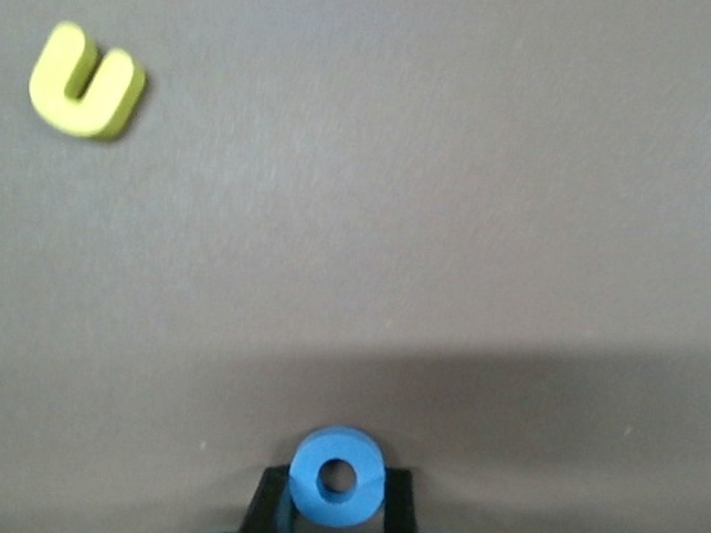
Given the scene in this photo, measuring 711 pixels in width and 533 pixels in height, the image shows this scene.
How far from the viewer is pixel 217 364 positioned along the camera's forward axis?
161 mm

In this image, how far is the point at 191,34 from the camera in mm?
164

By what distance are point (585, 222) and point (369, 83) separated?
0.069m

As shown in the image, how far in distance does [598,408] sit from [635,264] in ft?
0.133

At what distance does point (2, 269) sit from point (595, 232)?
162 mm

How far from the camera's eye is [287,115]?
162mm

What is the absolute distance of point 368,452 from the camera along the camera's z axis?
0.482 ft

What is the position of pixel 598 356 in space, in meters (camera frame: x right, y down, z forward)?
(0.066, 0.025, 0.157)

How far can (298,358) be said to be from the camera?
0.161m

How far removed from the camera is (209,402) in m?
0.161

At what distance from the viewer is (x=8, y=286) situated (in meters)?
0.164

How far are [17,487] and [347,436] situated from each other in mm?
94

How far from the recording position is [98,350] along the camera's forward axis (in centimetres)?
16.3

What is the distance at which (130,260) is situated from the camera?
163mm

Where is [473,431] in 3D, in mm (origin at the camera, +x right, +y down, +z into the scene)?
(32, 45, 158)

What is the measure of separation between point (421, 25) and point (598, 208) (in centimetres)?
6.9

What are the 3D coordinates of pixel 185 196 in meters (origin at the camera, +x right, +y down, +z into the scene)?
(-0.046, -0.019, 0.163)

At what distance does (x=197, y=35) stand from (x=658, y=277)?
14.1 cm
